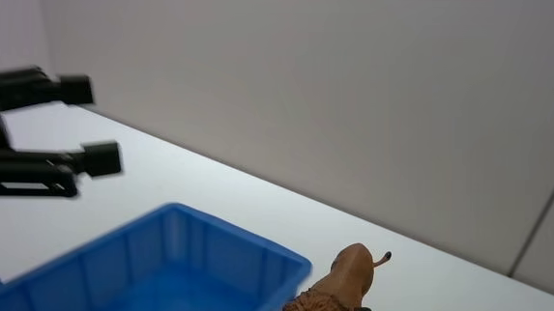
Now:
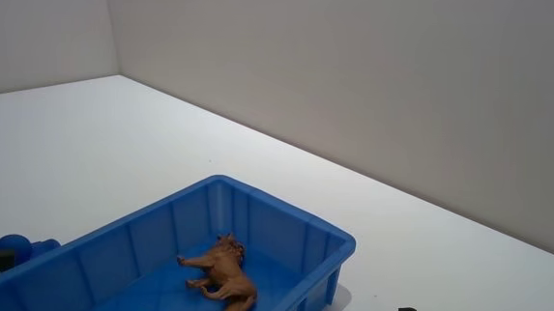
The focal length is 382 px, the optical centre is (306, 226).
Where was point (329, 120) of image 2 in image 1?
[278, 148]
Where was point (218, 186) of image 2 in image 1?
[174, 215]
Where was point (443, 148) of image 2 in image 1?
[386, 174]
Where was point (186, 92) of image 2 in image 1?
[132, 120]
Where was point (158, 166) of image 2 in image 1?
[105, 195]
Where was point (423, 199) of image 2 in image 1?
[370, 222]
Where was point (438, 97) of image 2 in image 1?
[380, 128]
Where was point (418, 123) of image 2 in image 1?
[362, 151]
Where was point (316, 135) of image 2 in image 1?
[267, 163]
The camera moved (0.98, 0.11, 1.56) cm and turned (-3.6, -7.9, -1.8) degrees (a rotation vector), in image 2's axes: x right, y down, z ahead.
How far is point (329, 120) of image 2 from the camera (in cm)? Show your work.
Match in image 1: (278, 148)
Lens distortion: small
Without the rotation = (278, 148) rotated by (3.6, 7.9, 1.8) degrees = (334, 123)
Parallax in x = 334 - 329 = 5 px, too small to triangulate
Estimated depth ~ 59.8 cm
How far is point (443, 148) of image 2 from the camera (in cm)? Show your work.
Match in image 1: (386, 174)
Lens distortion: small
Without the rotation = (386, 174) rotated by (3.6, 7.9, 1.8) degrees = (446, 150)
Parallax in x = 446 - 443 = 3 px, too small to triangulate
Estimated depth ~ 50.9 cm
